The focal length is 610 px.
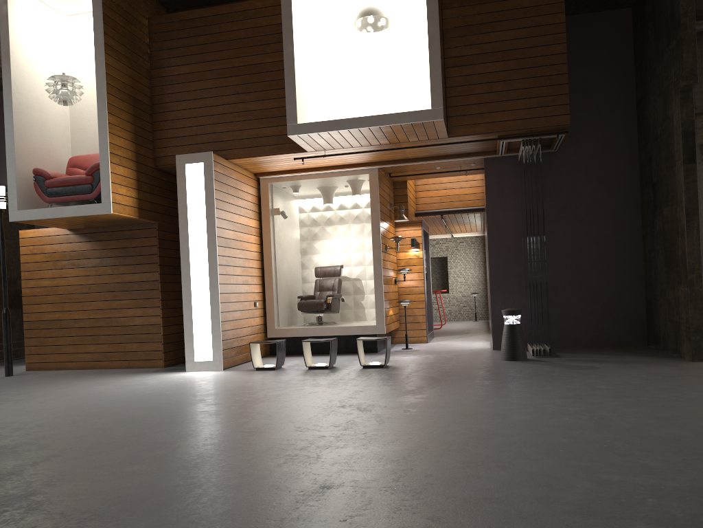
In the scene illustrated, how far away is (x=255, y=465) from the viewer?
362 cm

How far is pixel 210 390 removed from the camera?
676 centimetres

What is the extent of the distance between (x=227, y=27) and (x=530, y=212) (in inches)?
204

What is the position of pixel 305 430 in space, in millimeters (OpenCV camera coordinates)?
(-337, 1005, 4490)

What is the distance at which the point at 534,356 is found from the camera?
8.49 m

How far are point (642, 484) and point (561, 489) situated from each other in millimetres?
402

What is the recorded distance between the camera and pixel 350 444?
4.02m

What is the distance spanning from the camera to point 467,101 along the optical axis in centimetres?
826

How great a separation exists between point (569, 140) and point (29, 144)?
7996 millimetres

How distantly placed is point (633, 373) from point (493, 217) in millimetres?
3786

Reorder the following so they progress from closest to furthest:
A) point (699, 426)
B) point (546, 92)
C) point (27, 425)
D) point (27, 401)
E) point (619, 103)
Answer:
1. point (699, 426)
2. point (27, 425)
3. point (27, 401)
4. point (546, 92)
5. point (619, 103)

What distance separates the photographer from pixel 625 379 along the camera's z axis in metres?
6.11

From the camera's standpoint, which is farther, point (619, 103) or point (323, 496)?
point (619, 103)

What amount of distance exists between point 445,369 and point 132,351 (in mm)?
4932

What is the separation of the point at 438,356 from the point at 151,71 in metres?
6.13

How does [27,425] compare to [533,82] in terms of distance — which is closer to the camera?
[27,425]

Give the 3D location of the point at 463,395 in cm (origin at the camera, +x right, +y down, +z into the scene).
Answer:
(104, 94, 565)

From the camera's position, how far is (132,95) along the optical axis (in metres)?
8.76

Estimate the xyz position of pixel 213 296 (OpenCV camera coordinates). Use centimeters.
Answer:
(-194, 3, 856)

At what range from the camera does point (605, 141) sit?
30.2 feet

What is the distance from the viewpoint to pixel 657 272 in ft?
27.6

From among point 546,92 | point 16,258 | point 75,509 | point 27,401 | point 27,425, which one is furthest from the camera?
point 16,258

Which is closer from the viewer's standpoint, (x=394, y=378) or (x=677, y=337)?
(x=394, y=378)
